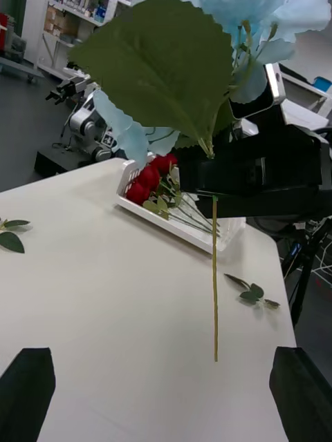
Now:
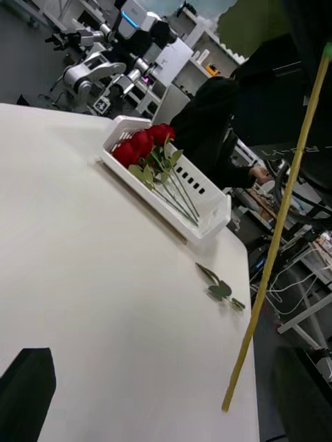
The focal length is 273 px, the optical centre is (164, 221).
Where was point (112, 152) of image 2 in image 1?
[125, 194]
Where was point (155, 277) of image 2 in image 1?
[188, 300]
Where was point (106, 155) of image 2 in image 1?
[120, 199]
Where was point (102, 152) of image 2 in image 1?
[117, 198]
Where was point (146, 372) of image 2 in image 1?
[194, 387]
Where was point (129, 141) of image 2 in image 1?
[138, 180]
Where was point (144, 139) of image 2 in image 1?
[151, 174]
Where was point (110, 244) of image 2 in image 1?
[142, 282]
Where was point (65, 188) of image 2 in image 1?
[94, 243]
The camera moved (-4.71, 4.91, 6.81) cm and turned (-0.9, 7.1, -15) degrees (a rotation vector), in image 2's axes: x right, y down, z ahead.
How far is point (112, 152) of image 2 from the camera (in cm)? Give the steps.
In image 1: (125, 194)
Lens distortion: small
Without the rotation = (125, 194) rotated by (0.9, -7.1, 15) degrees = (99, 175)
Parallax in y = 175 − 152 = 23 px
Pixels from centre = 175 − 221 = -46 px
Depth = (focal length × move down − pixels from centre × move ahead) / parallax = (273 × 4.91 − (-46) × 6.81) / 23 = (1340.43 − (-313.26)) / 23 = 1653.69 / 23 = 71.9 cm
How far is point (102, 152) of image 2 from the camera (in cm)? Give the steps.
In image 1: (117, 198)
Lens distortion: small
Without the rotation = (117, 198) rotated by (0.9, -7.1, 15) degrees = (90, 177)
Parallax in y = 177 − 152 = 25 px
Pixels from centre = 177 − 221 = -44 px
Depth = (focal length × move down − pixels from centre × move ahead) / parallax = (273 × 4.91 − (-44) × 6.81) / 25 = (1340.43 − (-299.64)) / 25 = 1640.07 / 25 = 65.6 cm
